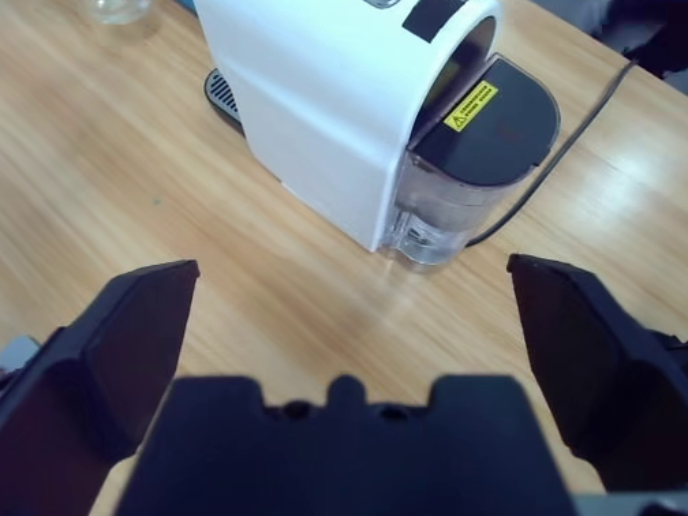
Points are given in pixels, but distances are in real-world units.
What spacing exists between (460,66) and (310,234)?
205 millimetres

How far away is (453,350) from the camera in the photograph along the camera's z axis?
375 mm

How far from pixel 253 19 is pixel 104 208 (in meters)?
0.26

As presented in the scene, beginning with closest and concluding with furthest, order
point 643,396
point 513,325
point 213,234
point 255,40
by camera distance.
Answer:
point 643,396 < point 255,40 < point 513,325 < point 213,234

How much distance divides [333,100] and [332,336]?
206 mm

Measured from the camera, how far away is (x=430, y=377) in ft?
1.19

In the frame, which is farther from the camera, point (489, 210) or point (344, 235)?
point (344, 235)

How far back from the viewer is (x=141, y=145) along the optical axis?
45.2cm

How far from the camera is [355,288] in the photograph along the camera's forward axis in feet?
1.30

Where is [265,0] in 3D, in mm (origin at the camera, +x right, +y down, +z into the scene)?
(-48, -157, 258)

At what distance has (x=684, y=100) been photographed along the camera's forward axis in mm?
494

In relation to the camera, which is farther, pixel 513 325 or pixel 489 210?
pixel 513 325

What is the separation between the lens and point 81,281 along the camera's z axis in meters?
0.39

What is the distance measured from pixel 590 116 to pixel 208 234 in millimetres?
450

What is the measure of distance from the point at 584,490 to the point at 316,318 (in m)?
0.27

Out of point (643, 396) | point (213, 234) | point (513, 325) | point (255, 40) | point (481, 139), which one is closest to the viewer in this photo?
point (643, 396)

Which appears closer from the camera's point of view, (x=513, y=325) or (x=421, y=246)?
(x=421, y=246)

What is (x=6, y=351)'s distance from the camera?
0.35 m

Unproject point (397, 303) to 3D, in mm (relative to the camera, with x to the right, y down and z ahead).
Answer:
(52, 44, 390)

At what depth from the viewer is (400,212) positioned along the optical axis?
32.0 centimetres

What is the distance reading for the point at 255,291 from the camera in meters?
0.39

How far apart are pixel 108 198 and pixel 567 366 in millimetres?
455

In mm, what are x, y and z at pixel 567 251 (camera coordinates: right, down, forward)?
(230, -6, 415)
